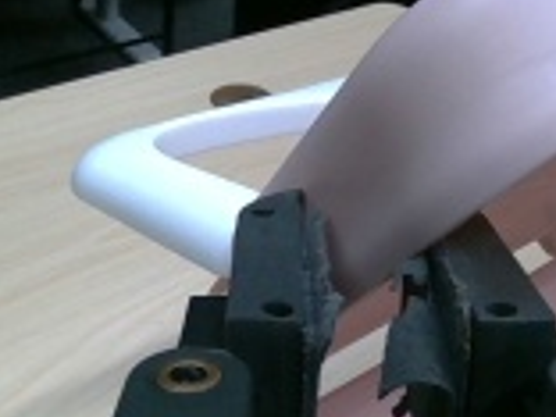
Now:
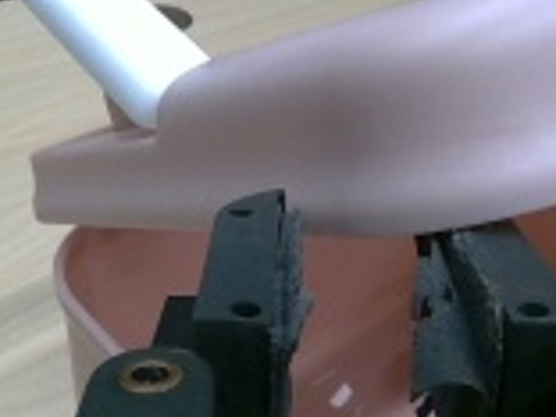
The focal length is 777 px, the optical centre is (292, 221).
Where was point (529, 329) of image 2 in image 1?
on the gripper
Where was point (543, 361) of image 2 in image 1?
on the gripper
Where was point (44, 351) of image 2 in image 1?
out of view
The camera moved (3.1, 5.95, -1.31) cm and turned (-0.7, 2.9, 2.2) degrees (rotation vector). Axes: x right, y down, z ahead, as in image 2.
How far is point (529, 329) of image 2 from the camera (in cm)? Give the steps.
Match in image 1: it moves with the camera, so can't triangulate
Estimated depth: about 7.2 cm
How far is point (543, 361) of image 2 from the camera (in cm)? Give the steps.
Match in image 1: it moves with the camera, so can't triangulate
Estimated depth: about 7.3 cm
